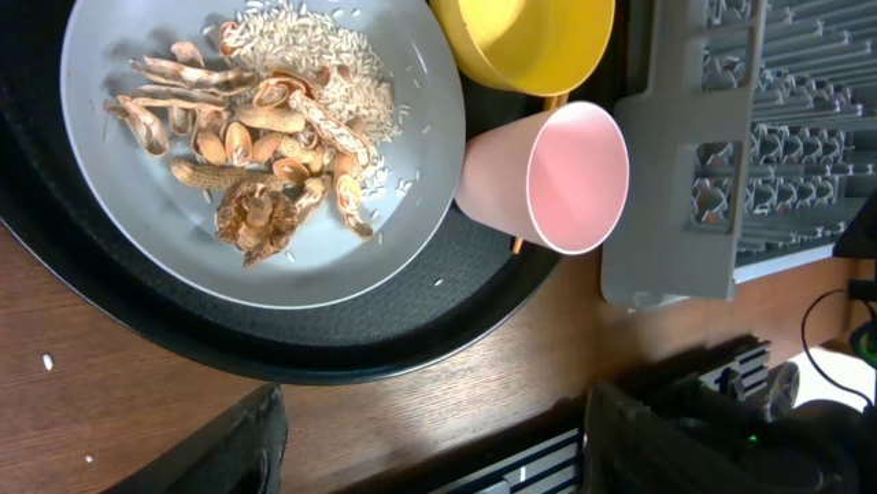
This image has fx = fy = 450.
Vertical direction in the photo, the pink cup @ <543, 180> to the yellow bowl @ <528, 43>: up.
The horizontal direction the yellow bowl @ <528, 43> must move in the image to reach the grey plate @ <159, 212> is left.
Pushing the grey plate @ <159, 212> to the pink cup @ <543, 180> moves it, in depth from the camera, farther
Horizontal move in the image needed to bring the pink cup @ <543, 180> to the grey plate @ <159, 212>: left.
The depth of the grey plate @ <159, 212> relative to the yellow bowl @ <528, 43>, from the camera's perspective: closer.
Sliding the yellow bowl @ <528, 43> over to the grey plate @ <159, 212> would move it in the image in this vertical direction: down.
